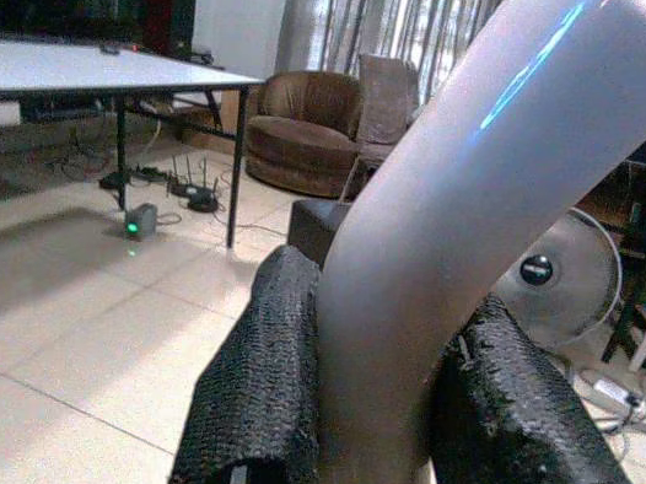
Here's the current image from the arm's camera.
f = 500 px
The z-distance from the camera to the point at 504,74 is 0.063 m.
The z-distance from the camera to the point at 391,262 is 0.066 m.
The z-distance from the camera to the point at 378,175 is 0.075 m.
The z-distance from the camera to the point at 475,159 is 0.062 m.
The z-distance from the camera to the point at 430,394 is 0.072 m.
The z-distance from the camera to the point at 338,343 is 0.071 m.
